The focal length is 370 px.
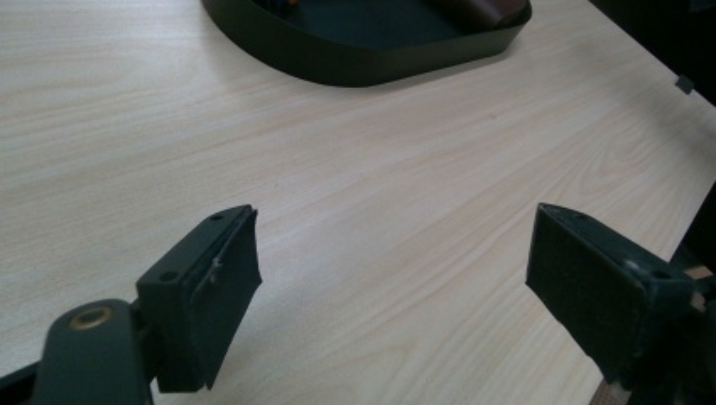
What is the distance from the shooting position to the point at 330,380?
5.34 inches

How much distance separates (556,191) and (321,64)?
0.173m

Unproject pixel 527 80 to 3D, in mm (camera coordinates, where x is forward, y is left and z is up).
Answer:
(316, -147, 107)

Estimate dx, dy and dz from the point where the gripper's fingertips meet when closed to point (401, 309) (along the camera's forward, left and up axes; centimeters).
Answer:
(4.7, -0.9, -3.9)

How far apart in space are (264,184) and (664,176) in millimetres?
338

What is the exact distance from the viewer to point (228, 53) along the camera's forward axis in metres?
0.204

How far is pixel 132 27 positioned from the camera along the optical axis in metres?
0.189

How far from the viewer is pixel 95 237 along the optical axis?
5.21 inches

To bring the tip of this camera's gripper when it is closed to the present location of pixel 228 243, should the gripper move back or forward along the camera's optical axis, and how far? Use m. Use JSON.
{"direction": "back", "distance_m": 0.033}

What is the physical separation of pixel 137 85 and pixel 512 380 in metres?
0.219

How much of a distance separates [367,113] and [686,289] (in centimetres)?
17.9

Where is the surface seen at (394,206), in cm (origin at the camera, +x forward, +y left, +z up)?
(18.9, -1.9, -0.2)

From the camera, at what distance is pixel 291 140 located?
0.188 meters

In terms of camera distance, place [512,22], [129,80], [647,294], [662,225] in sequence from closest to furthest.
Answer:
[647,294], [129,80], [662,225], [512,22]

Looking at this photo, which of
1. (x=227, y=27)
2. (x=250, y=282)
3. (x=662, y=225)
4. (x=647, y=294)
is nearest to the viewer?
(x=647, y=294)

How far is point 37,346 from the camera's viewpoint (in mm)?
111

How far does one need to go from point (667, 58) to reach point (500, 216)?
477 mm

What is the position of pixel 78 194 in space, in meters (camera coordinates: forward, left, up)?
(0.138, 0.106, 0.003)

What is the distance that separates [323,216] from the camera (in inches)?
6.74

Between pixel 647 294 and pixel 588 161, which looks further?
pixel 588 161

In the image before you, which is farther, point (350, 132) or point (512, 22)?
point (512, 22)

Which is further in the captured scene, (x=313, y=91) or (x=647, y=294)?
(x=313, y=91)

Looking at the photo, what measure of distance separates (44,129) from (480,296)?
203 millimetres

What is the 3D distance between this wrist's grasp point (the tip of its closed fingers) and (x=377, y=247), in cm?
6.1

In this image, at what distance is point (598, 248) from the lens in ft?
0.236

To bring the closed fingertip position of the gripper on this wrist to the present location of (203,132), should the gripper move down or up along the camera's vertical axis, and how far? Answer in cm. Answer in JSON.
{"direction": "up", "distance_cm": 4.1}

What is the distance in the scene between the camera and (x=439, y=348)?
15.7cm
